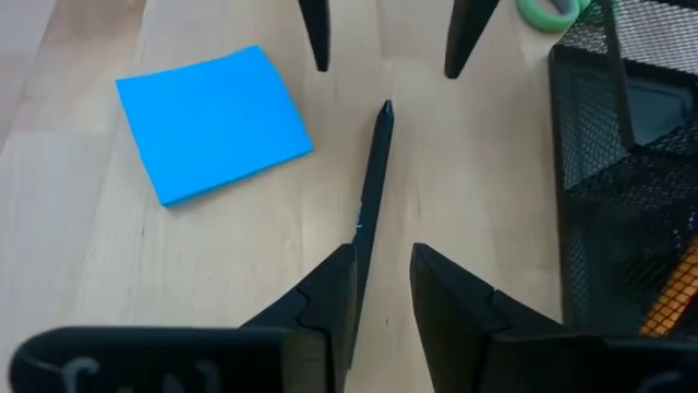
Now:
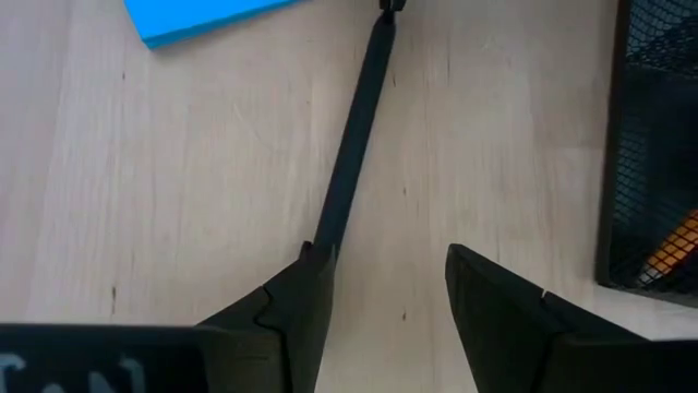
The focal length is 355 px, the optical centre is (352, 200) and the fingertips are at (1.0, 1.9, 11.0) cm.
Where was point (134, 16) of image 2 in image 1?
[157, 187]
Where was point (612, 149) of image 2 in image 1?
[565, 266]
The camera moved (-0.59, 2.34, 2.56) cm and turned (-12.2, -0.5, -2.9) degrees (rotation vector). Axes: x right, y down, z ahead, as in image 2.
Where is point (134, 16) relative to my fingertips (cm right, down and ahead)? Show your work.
Match in image 1: (157, 187)
Lens distortion: small
With the camera's turn undone = (157, 187) rotated by (12.2, 0.5, 2.9) degrees = (157, 100)
Parallax in y = 100 - 16 = 84 px
Pixels from centre = 100 - 200 = -100 px
Depth = (focal length · move down - pixels from centre · move ahead) / parallax = (355 · 2.34 - (-100) · 2.56) / 84 = (830.7 - (-256)) / 84 = 1086.7 / 84 = 12.9 cm
Right of the camera = (x - centre x) · depth / focal length = (134 - 352) · 12.9 / 355 = -7.9 cm
Down from the camera = (y - centre y) · depth / focal length = (16 - 200) · 12.9 / 355 = -6.7 cm
Offset = (right, down, depth) - fingertips = (-7.9, -6.7, 12.9) - (1.0, 1.9, 11.0) = (-8.9, -8.6, 1.9) cm
Would closing now pinch that exact spot? no
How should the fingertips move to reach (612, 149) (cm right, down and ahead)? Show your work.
Match in image 1: (565, 266)
Lens distortion: small
With the camera's turn undone = (565, 266) rotated by (12.2, 0.5, 2.9) degrees = (563, 200)
Parallax in y = 200 - 149 = 51 px
Pixels from centre = 200 - 200 = 0 px
Depth = (focal length · move down - pixels from centre · move ahead) / parallax = (355 · 2.34 - 0 · 2.56) / 51 = (830.7 - 0) / 51 = 830.7 / 51 = 16.3 cm
Right of the camera ≈ 12.1 cm
Down from the camera ≈ -2.4 cm
Offset = (right, down, depth) - fingertips = (12.1, -2.4, 16.3) - (1.0, 1.9, 11.0) = (11.1, -4.3, 5.3) cm
Would closing now pinch that exact spot? no
